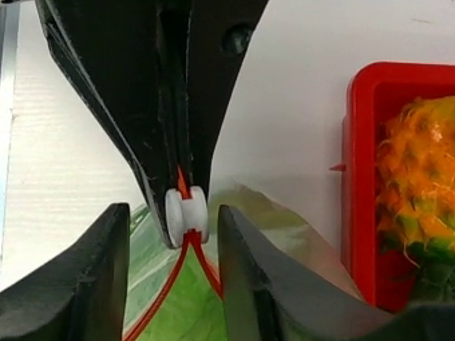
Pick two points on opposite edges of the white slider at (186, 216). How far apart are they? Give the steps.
Real size ~ 1.1 cm
Edges: (166, 219), (207, 214)
Size in the image = sqrt((207 - 166)**2 + (219 - 214)**2) = 41 px
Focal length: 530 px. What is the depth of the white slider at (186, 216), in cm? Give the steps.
Distance = focal length * real size / size in the image = 530 * 1.1 / 41 = 14.2 cm
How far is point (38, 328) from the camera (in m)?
0.063
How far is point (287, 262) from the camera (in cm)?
10.1
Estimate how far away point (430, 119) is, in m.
0.305
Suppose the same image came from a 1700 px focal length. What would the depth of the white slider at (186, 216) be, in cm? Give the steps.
Distance = focal length * real size / size in the image = 1700 * 1.1 / 41 = 45.6 cm
